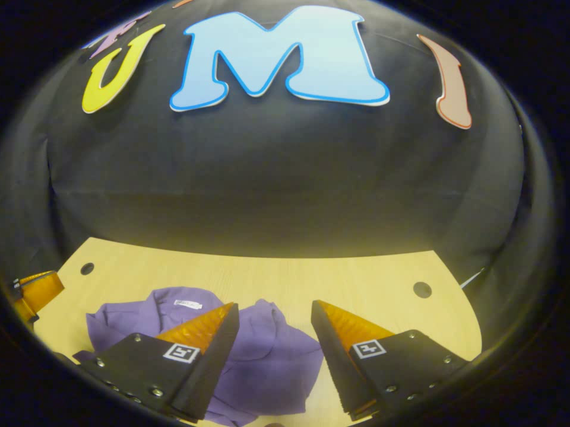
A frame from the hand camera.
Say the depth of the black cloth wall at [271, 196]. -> 13 inches
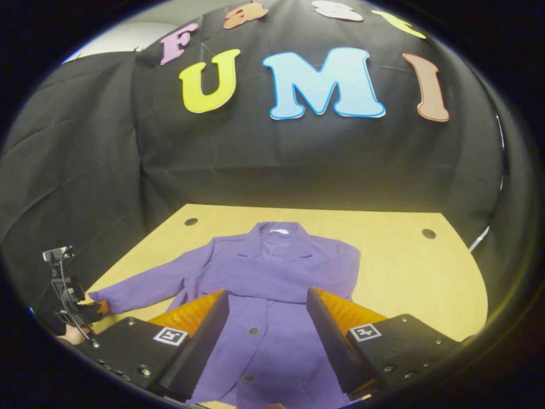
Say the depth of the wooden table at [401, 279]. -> 12 inches
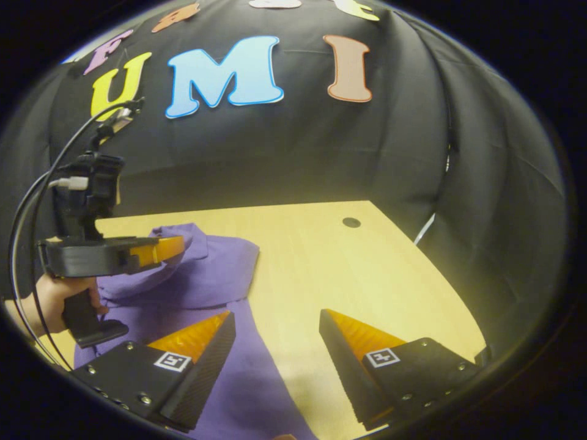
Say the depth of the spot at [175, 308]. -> 10 inches
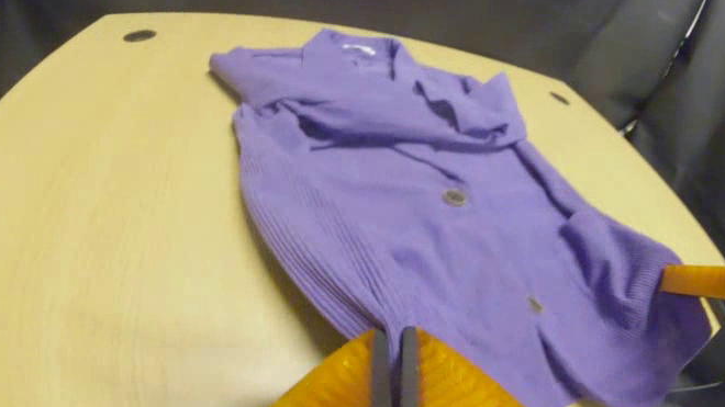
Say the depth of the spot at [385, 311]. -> 6 inches
